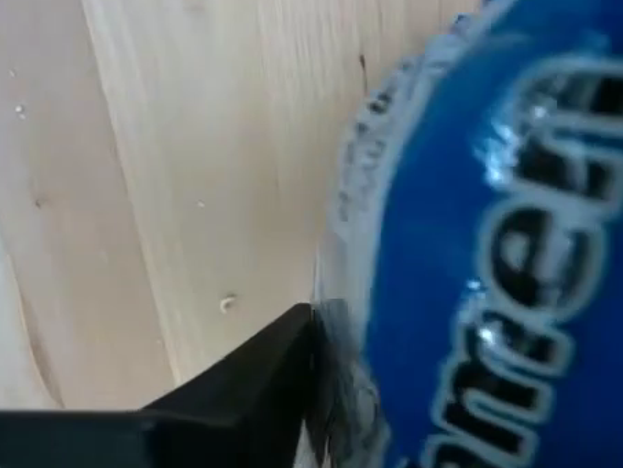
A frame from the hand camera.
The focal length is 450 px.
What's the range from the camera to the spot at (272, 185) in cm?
approx. 13.4 cm
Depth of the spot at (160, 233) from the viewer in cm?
approx. 14.4 cm
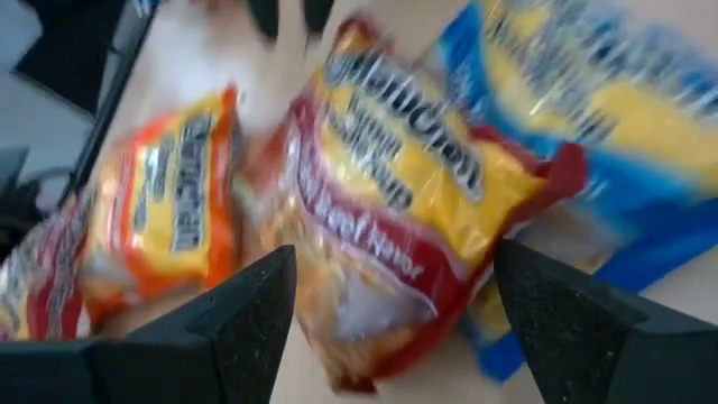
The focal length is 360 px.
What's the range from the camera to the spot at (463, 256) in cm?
approx. 10.1 cm
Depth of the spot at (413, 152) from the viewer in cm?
approx. 11.1 cm
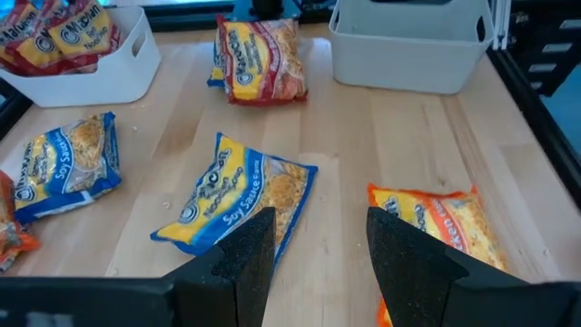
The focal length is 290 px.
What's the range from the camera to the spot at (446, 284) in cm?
approx. 5.9 cm
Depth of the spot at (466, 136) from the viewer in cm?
approx. 35.8 cm
